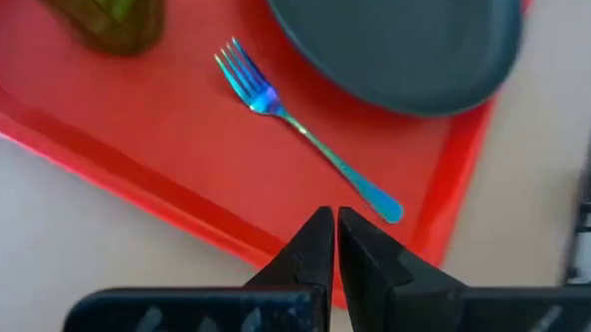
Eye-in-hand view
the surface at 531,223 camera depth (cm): 28.3
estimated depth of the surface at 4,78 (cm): 18.9
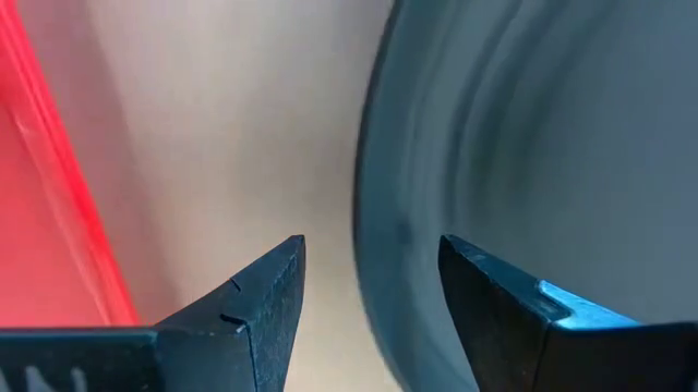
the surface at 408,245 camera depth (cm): 14.0
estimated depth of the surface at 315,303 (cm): 14.9
